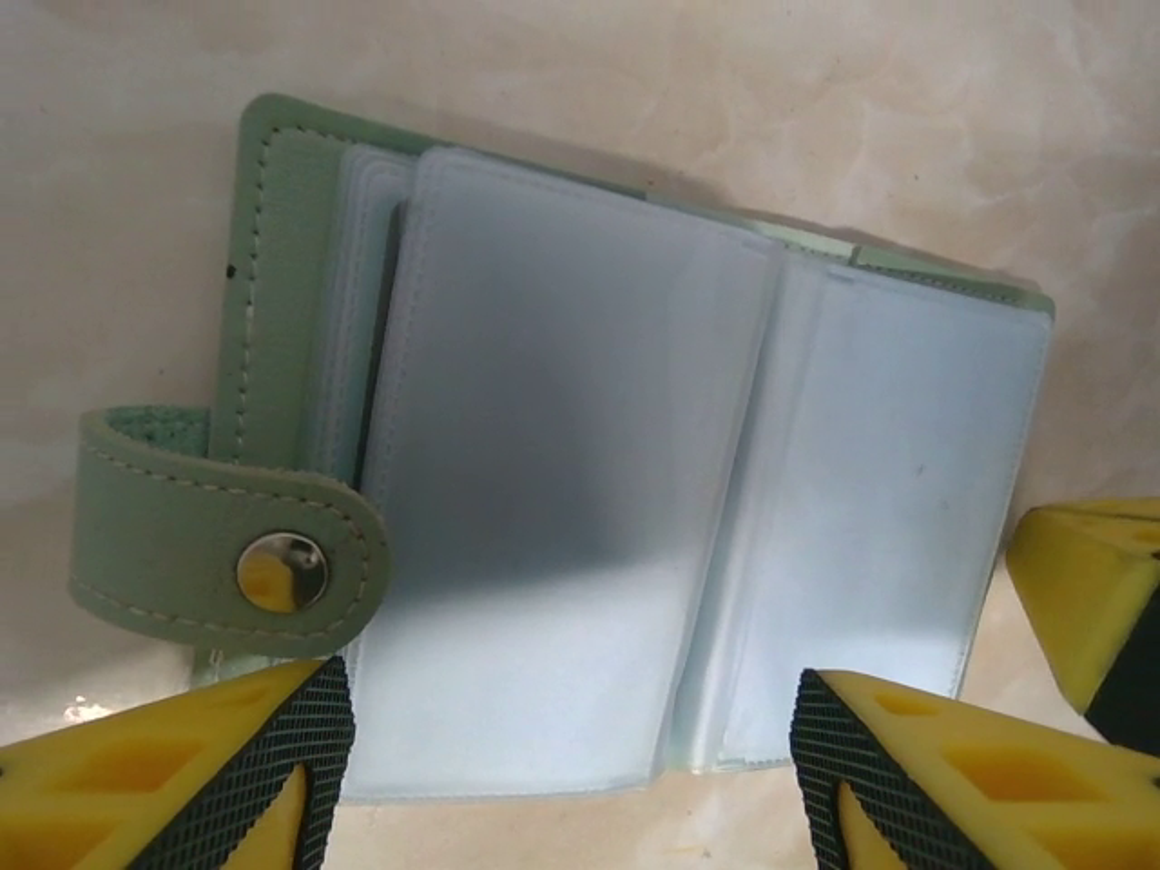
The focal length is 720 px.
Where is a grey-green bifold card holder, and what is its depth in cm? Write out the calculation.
Location: (675, 457)
Endpoints: (462, 798), (615, 190)
Apparent size = sqrt((615 - 462)^2 + (798 - 190)^2) = 627 px
Actual size: about 9.8 cm
Distance = focal length * actual size / apparent size = 720 * 9.8 / 627 = 11.3 cm
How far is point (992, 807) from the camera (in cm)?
6.0
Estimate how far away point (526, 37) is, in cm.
10.4
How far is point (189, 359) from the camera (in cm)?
9.7
